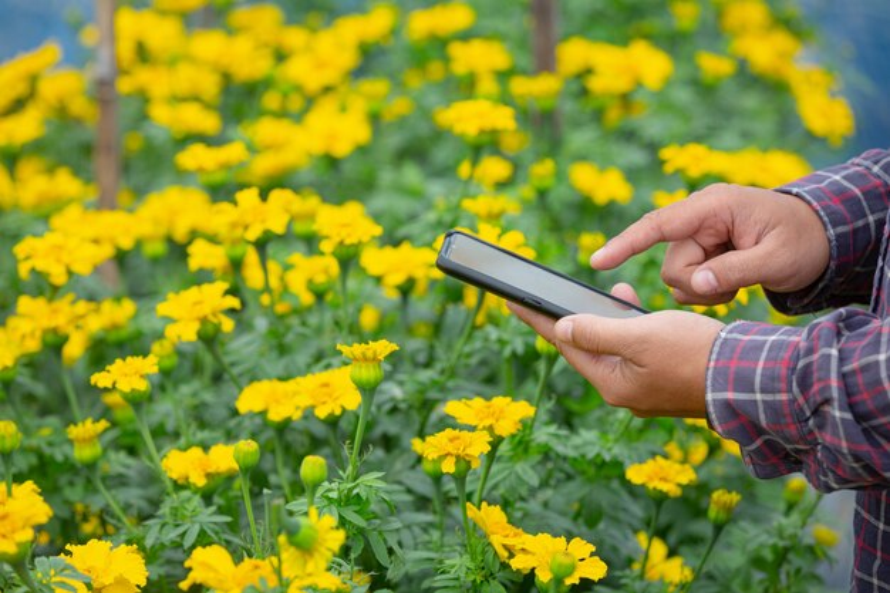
The shirt cuff at pixel (758, 396) lies at roughly 1.07 m from the camera.
The green stem at pixel (360, 433) lies at roughly 1.20 m from the camera.
The yellow marigold flower at pixel (59, 256) lies at roughly 1.48 m from the camera.
The surface at (883, 162) lies at roughly 1.29 m from the camera.
The surface at (113, 327) lies at roughly 1.53 m from the camera.
The surface at (786, 398) lies at roughly 1.06 m from the camera.
The distance from the camera to the surface at (761, 408) comes out to 1.07 m.
